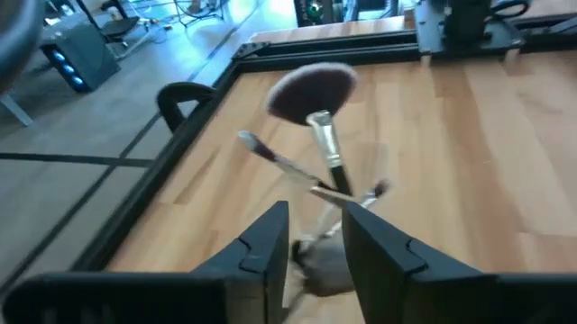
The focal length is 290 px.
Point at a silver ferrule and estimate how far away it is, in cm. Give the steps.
Position in the image: (319, 120)
Edge pixels: (316, 112), (340, 164)
Size in pixels = √((340 - 316)² + (164 - 112)²) = 57 px
True size ≈ 4.5 cm
Distance = focal length · true size / size in pixels = 290 · 4.5 / 57 = 22.9 cm
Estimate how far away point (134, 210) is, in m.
0.322
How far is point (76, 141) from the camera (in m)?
2.237
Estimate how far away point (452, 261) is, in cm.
6.3
